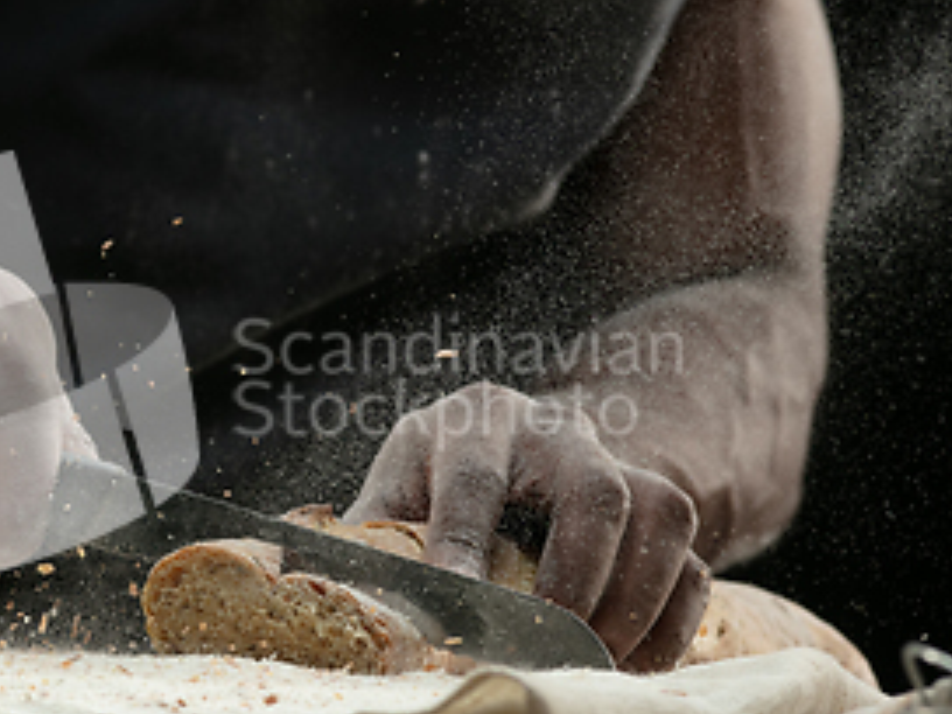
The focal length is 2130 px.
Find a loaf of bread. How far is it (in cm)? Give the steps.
Pixel: (386, 635)
Endpoints: (141, 593), (862, 656)
Size in the image = √((862 − 141)² + (656 − 593)²) = 724 px
True size ≈ 31.0 cm
Depth = focal length × true size ÷ size in the image = 2130 × 31.0 ÷ 724 = 91.2 cm
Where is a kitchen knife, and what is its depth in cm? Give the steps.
Pixel: (365, 568)
Endpoints: (57, 491), (610, 659)
Size in the image = √((610 − 57)² + (659 − 491)²) = 578 px
True size ≈ 23.1 cm
Depth = focal length × true size ÷ size in the image = 2130 × 23.1 ÷ 578 = 85.1 cm
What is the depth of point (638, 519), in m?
1.014
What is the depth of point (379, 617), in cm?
87.5
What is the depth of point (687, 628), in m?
1.027
